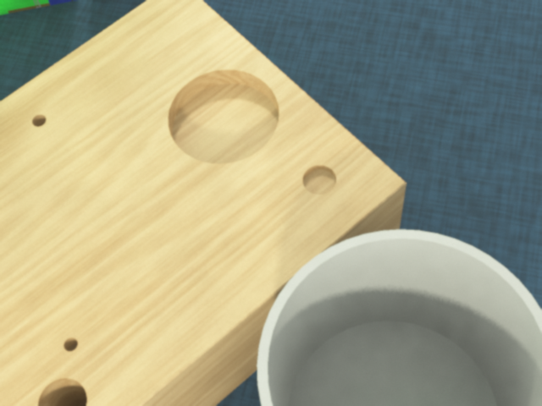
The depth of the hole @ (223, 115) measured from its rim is 9mm.
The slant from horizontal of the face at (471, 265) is 90°.
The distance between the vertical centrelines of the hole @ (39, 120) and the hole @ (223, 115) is 71mm.
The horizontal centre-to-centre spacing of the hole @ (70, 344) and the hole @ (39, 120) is 92mm.
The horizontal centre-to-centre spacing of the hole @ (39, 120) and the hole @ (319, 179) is 110mm.
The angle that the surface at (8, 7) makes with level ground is 90°.
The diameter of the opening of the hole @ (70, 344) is 5mm.
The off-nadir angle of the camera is 27°.
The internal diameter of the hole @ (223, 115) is 42mm.
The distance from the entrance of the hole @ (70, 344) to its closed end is 6mm.
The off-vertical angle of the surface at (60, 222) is 90°.
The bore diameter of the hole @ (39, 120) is 6mm.
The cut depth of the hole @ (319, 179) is 3mm.
